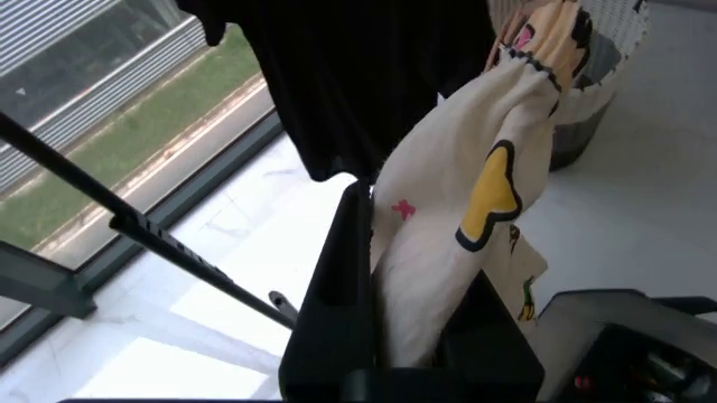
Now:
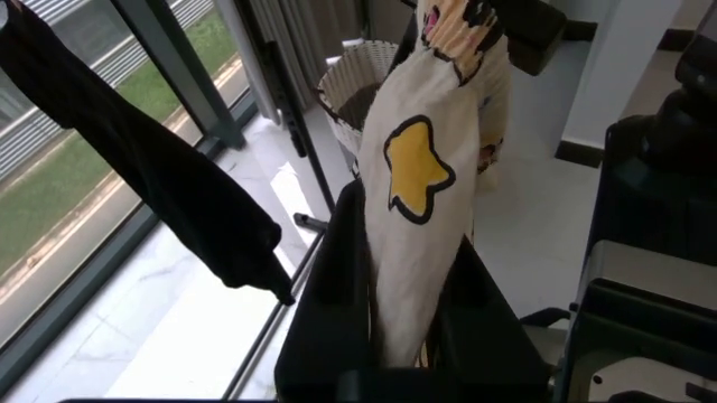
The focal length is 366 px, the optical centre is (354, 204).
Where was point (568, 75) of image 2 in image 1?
out of view
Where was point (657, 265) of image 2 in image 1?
out of view
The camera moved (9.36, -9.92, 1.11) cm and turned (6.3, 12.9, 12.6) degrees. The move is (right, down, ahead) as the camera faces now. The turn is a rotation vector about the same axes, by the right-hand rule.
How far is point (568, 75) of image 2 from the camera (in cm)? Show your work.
Same point in image 1: out of view, so can't triangulate
Depth by eye ≈ 157.8 cm
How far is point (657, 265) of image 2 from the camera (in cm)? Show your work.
Same point in image 1: out of view, so can't triangulate
Depth by eye ≈ 39.8 cm
